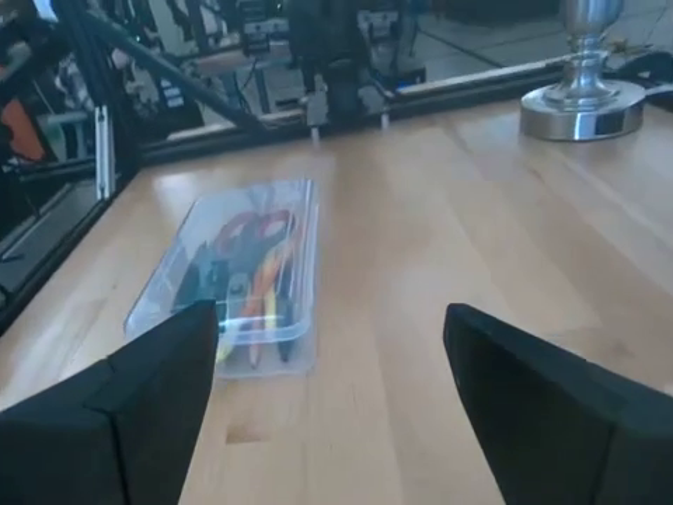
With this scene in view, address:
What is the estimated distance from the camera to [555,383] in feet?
0.23

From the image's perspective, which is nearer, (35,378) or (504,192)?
(35,378)

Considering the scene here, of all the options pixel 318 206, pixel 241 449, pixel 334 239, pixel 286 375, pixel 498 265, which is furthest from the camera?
pixel 318 206

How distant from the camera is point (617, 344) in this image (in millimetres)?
274

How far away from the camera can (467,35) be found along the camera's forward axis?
3735mm

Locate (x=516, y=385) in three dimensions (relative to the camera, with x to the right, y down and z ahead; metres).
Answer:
(0.031, 0.023, 0.081)

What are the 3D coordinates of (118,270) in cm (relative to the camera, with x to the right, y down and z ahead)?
(-22.2, 1.8, 44.4)

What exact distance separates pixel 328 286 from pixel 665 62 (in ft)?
1.96

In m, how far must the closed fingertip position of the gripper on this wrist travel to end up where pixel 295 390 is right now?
0.18

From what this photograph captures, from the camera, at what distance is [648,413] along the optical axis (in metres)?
0.06

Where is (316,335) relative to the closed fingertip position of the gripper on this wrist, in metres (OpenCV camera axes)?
(-0.015, 0.039, 0.209)

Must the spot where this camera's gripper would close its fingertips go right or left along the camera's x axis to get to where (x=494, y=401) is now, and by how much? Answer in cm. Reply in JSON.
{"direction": "right", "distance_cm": 2.9}

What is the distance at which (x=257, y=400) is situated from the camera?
0.900 feet

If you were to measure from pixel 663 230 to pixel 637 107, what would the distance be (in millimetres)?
230

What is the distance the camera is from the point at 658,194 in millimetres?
407

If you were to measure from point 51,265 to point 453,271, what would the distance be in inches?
16.61

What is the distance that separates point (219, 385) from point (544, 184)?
0.35 m

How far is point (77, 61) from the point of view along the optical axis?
0.62 m

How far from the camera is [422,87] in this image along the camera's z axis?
74.8 centimetres

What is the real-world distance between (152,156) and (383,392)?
1.989 ft

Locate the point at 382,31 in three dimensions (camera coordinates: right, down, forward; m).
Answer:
(0.053, -0.264, 0.549)

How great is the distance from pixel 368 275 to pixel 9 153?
0.67 meters

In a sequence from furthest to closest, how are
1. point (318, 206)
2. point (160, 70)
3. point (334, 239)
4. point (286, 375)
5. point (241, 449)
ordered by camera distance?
point (160, 70)
point (318, 206)
point (334, 239)
point (286, 375)
point (241, 449)

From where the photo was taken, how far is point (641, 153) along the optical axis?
47.8 cm

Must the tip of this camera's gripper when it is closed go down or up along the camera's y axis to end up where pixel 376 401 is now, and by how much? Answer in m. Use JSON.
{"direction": "down", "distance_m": 0.066}

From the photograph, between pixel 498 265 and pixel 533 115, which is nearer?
pixel 498 265

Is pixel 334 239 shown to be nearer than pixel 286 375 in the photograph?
No
